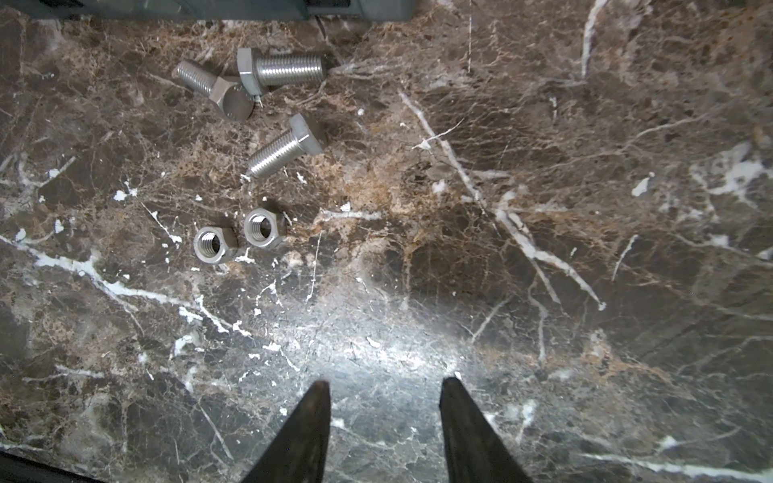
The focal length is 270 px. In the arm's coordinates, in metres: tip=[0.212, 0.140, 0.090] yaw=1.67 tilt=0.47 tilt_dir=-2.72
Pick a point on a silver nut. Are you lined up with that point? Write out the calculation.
Silver nut: pixel (215, 244)
Where the gripper would land: (407, 320)
Offset right in the image: about -0.138 m
Offset up in the image: about 0.045 m
Image right, in the arm's axes = (cos(yaw), sin(yaw)) = (cos(1.67), sin(1.67)) = (-0.099, 0.995)
Image up, in the arm's axes = (-sin(yaw), cos(yaw)) = (-0.995, -0.099)
Move = offset right * image right + offset up * image up = -0.138 * (-0.099, 0.995) + 0.045 * (-0.995, -0.099) = (-0.031, -0.142) m
Goal = tip + move = (0.212, 0.140) + (-0.031, -0.142) = (0.181, -0.002) m
Distance to move = sqrt((-0.031)^2 + (-0.142)^2) = 0.145 m
Lined up (within 0.02 m)? 0.145 >= 0.02, so no
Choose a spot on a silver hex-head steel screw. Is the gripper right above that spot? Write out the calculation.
Silver hex-head steel screw: pixel (226, 93)
Where the gripper would land: (407, 320)
Offset right in the image: about -0.109 m
Offset up in the image: about 0.131 m
Image right, in the arm's axes = (cos(yaw), sin(yaw)) = (cos(1.67), sin(1.67)) = (-0.099, 0.995)
Image up, in the arm's axes = (-sin(yaw), cos(yaw)) = (-0.995, -0.099)
Move = offset right * image right + offset up * image up = -0.109 * (-0.099, 0.995) + 0.131 * (-0.995, -0.099) = (-0.120, -0.121) m
Goal = tip + move = (0.212, 0.140) + (-0.120, -0.121) = (0.092, 0.019) m
Distance to move = sqrt((-0.120)^2 + (-0.121)^2) = 0.170 m
Lined up (within 0.02 m)? 0.170 >= 0.02, so no
